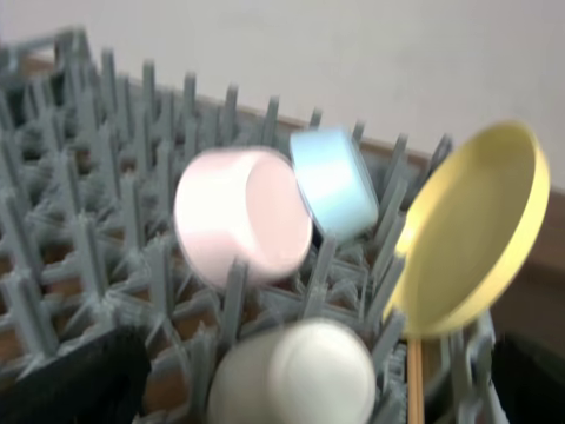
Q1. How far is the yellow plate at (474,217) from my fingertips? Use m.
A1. 0.249

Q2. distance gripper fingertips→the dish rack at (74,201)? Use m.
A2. 0.291

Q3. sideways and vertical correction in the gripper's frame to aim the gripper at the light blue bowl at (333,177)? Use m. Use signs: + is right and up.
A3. [0.012, -0.039]

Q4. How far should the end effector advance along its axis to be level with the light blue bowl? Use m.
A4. 0.222

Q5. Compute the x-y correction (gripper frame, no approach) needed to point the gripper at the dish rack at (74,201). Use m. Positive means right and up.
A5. [-0.197, -0.055]

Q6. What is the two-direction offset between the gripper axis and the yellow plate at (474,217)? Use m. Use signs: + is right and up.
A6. [0.125, -0.066]

